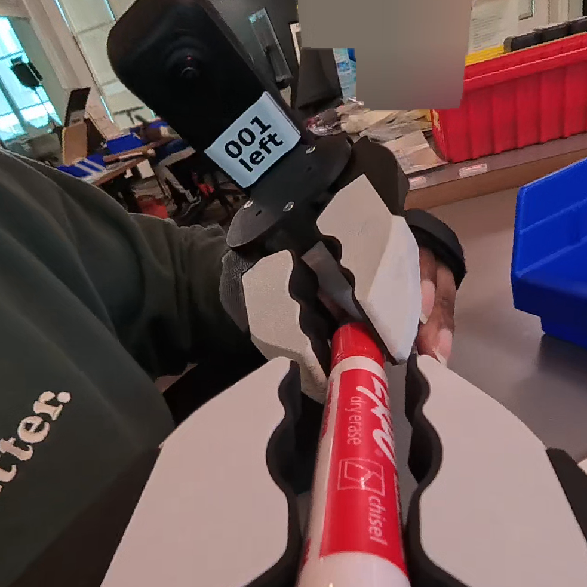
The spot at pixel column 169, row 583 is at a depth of 64 millimetres.
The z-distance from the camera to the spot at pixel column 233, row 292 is 218 millimetres.
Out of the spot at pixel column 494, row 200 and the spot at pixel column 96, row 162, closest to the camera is the spot at pixel column 494, row 200.
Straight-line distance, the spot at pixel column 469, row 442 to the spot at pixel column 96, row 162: 3968 millimetres.
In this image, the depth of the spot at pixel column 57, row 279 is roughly 311 millimetres.
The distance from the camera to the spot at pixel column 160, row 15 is 206 millimetres.
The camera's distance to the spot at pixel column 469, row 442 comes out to 87 millimetres.
